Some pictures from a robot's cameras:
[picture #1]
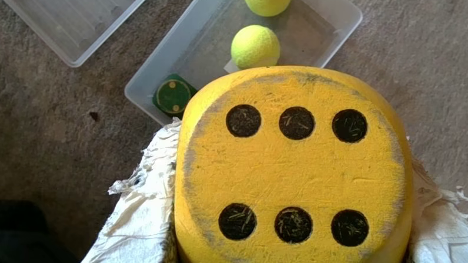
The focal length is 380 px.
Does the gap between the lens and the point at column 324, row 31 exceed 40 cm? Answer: Yes
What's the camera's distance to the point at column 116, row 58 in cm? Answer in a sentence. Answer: I'd estimate 56.8 cm.
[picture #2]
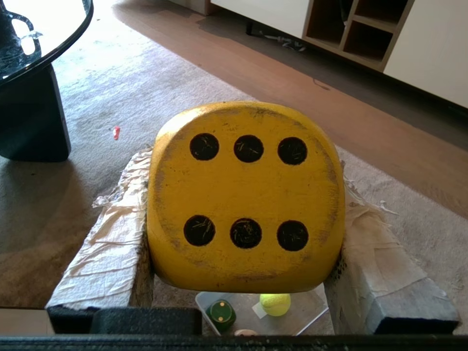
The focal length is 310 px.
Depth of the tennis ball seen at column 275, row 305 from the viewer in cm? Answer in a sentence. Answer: I'd say 67.5 cm.
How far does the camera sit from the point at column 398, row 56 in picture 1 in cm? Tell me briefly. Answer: Roughly 55.1 cm.
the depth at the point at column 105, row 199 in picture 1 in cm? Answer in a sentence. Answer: It's roughly 56.4 cm from the lens.
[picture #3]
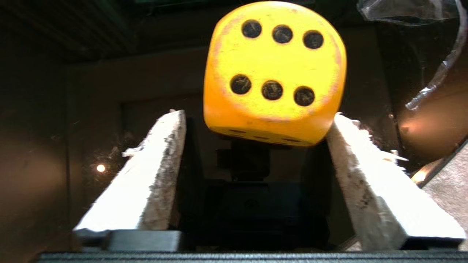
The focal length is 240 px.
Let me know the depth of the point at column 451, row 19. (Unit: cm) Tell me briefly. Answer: Looks like 13.5 cm.
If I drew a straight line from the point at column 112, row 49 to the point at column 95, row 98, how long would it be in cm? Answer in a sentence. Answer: I'd say 3.2 cm.
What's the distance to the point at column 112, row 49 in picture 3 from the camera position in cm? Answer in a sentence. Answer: That's 14.5 cm.
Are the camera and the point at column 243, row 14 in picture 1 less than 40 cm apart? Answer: No
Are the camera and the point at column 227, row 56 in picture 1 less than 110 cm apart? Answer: Yes
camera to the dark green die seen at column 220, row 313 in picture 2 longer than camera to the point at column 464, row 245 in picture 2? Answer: No
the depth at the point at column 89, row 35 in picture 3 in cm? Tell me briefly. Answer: Maybe 14.8 cm.
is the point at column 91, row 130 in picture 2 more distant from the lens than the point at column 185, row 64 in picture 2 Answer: No
